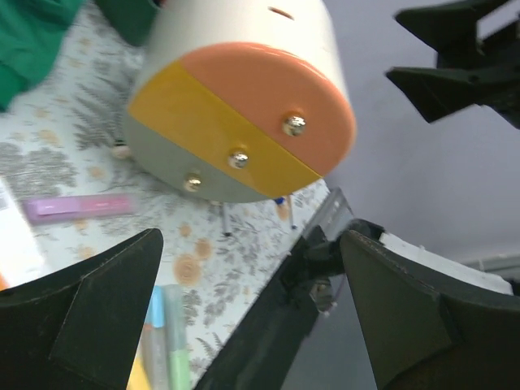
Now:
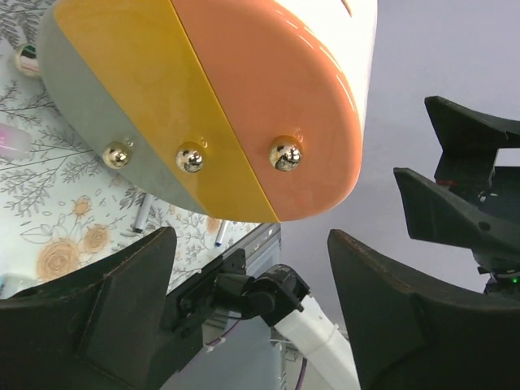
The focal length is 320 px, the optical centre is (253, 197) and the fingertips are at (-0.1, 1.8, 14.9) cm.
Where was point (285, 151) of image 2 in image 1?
[291, 121]
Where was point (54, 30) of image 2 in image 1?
[131, 120]
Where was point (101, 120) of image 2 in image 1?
[174, 164]
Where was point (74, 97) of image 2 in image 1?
[154, 157]
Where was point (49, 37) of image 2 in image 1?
[129, 126]
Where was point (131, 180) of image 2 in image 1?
[207, 198]
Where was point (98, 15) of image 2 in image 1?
[152, 100]
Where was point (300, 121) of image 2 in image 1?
[292, 99]
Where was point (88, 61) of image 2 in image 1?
[156, 129]
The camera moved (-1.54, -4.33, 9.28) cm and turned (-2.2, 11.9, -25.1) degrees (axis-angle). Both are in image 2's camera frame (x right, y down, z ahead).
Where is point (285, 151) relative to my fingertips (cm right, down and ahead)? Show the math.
Match in image 1: (291, 121)
Lens distortion: small
Without the rotation = (291, 121) rotated by (2.2, -11.9, 25.1) degrees = (258, 118)
Parallax in y = 118 - 151 = -33 px
Pixels from centre = 118 - 197 = -79 px
Depth = (focal length * move down - pixels from centre * move ahead) / parallax = (320 * (-4.33) - (-79) * 9.28) / (-33) = (-1385.6 - (-733.12)) / (-33) = -652.48 / (-33) = 19.8 cm
Right of the camera = (x - centre x) * depth / focal length = (285 - 253) * 19.8 / 320 = 2.0 cm
Down from the camera = (y - centre y) * depth / focal length = (151 - 197) * 19.8 / 320 = -2.8 cm
From the fingertips = (right, down, depth) - fingertips = (2.0, -2.8, 19.8) - (-0.1, 1.8, 14.9) = (2.1, -4.6, 4.9) cm
Would closing now pinch that exact spot? no
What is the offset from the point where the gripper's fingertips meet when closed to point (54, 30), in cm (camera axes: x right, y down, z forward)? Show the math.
Match in image 1: (131, 120)
Lens distortion: small
Without the rotation = (131, 120) rotated by (2.2, -11.9, 25.1) degrees = (102, 34)
Parallax in x = 102 - 54 = 48 px
Pixels from centre = 102 - 253 = -151 px
Depth = (focal length * move right - pixels from centre * move ahead) / parallax = (320 * (-1.54) - (-151) * 9.28) / 48 = (-492.8 - (-1401.28)) / 48 = 908.48 / 48 = 18.9 cm
Right of the camera: about -11.9 cm
Down from the camera: about -10.1 cm
From the fingertips = (right, down, depth) - fingertips = (-11.9, -10.1, 18.9) - (-0.1, 1.8, 14.9) = (-11.8, -11.9, 4.0) cm
Would closing now pinch that exact spot? no
